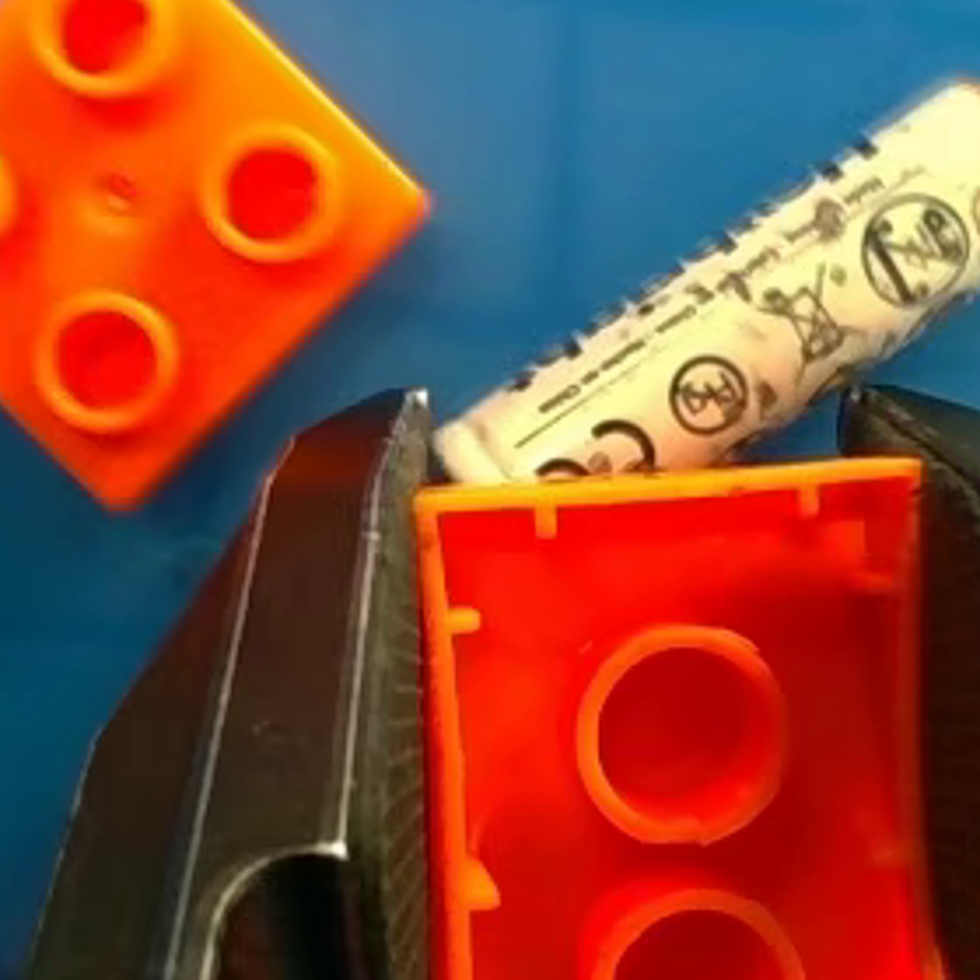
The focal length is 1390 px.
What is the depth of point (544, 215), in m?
0.116
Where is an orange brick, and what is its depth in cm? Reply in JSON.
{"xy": [670, 859], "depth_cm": 8.3}
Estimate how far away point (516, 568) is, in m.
0.083
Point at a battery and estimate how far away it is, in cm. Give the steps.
Location: (757, 334)
Edge pixels: (709, 250), (811, 401)
Span in pixels = √((811 − 709)² + (401 − 250)²) = 182 px
Real span ≈ 1.4 cm
Distance = focal length × real span / span in pixels = 1390 × 1.4 / 182 = 10.7 cm
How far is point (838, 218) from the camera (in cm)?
10.5
